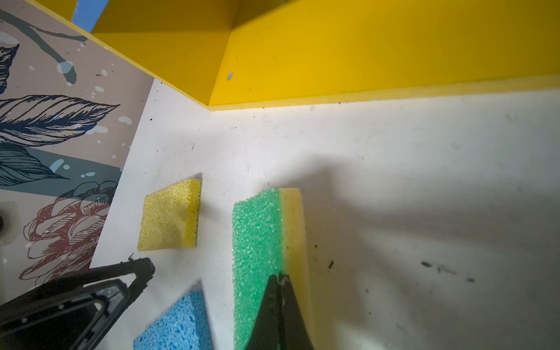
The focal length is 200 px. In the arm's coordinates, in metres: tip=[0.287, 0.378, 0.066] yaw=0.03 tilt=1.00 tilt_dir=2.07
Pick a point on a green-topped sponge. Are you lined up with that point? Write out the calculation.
Green-topped sponge: pixel (269, 222)
Going straight down, the gripper lands at: (322, 275)
Error right in the image ≈ -0.009 m
Error up in the image ≈ 0.028 m
Image right, in the arm's axes = (cos(yaw), sin(yaw)) = (cos(0.03), sin(0.03)) = (1.000, 0.030)
Image up, in the arm's axes = (-sin(yaw), cos(yaw)) = (-0.030, 1.000)
Move = error right × image right + error up × image up = -0.009 × (1.000, 0.030) + 0.028 × (-0.030, 1.000) = (-0.010, 0.028) m
Goal = tip + move = (0.287, 0.378) + (-0.010, 0.028) = (0.277, 0.406) m
Length of the move = √((-0.010)² + 0.028²) = 0.030 m
Lined up (within 0.02 m)? 0.030 ≥ 0.02, so no
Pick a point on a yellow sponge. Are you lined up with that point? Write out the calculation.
Yellow sponge: pixel (172, 207)
Going straight down, the gripper lands at: (322, 275)
Error right in the image ≈ -0.188 m
Error up in the image ≈ 0.066 m
Image right, in the arm's axes = (cos(yaw), sin(yaw)) = (cos(0.03), sin(0.03)) = (1.000, 0.030)
Image up, in the arm's axes = (-sin(yaw), cos(yaw)) = (-0.030, 1.000)
Move = error right × image right + error up × image up = -0.188 × (1.000, 0.030) + 0.066 × (-0.030, 1.000) = (-0.190, 0.060) m
Goal = tip + move = (0.287, 0.378) + (-0.190, 0.060) = (0.097, 0.438) m
Length of the move = √((-0.190)² + 0.060²) = 0.199 m
Lined up (within 0.02 m)? 0.199 ≥ 0.02, so no
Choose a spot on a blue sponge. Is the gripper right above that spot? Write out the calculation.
Blue sponge: pixel (179, 330)
Going straight down, the gripper lands at: (322, 275)
Error right in the image ≈ -0.146 m
Error up in the image ≈ -0.050 m
Image right, in the arm's axes = (cos(yaw), sin(yaw)) = (cos(0.03), sin(0.03)) = (1.000, 0.030)
Image up, in the arm's axes = (-sin(yaw), cos(yaw)) = (-0.030, 1.000)
Move = error right × image right + error up × image up = -0.146 × (1.000, 0.030) + (-0.050) × (-0.030, 1.000) = (-0.144, -0.054) m
Goal = tip + move = (0.287, 0.378) + (-0.144, -0.054) = (0.143, 0.324) m
Length of the move = √((-0.144)² + (-0.054)²) = 0.154 m
Lined up (within 0.02 m)? 0.154 ≥ 0.02, so no
